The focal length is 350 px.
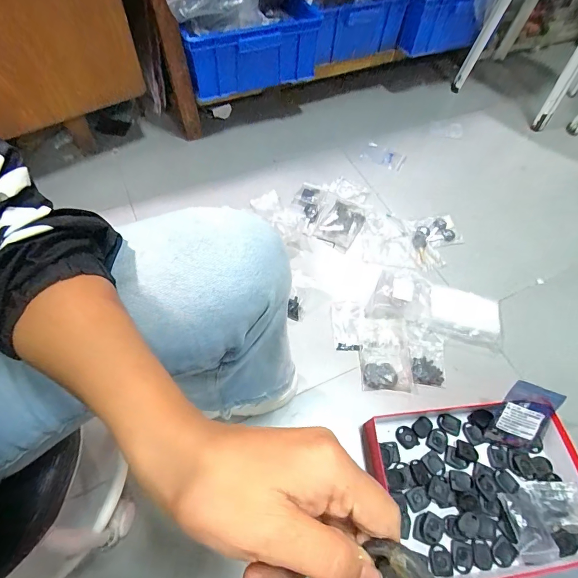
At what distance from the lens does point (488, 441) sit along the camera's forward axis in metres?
0.607

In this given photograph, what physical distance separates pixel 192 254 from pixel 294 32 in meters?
0.781

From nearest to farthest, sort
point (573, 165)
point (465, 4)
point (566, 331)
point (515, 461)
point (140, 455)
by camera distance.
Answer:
point (140, 455) → point (515, 461) → point (566, 331) → point (465, 4) → point (573, 165)

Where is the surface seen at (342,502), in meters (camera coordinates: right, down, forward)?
(0.022, 0.088, 0.144)

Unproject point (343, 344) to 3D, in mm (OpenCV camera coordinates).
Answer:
(108, 110, 691)

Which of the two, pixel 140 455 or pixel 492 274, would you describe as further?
pixel 492 274

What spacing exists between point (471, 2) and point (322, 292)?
0.897 m

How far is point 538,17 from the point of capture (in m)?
1.207

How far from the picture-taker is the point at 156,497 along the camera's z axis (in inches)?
5.85

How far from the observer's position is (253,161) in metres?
1.007

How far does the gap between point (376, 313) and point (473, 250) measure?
1.023 feet

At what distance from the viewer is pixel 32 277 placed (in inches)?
7.54

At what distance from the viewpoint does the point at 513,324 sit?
77.6cm

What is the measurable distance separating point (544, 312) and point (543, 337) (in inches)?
2.15

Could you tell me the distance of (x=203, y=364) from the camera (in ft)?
0.886

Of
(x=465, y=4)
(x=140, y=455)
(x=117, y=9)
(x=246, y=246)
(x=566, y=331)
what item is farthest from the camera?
(x=465, y=4)

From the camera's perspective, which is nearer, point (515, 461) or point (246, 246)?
point (246, 246)

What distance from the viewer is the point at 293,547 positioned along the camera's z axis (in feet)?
0.425

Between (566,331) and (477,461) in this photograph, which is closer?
(477,461)

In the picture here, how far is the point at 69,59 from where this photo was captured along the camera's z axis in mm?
651

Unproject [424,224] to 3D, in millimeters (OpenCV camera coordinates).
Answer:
(332, -159, 852)

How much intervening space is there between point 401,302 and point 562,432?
333 mm

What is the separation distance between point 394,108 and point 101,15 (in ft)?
2.942
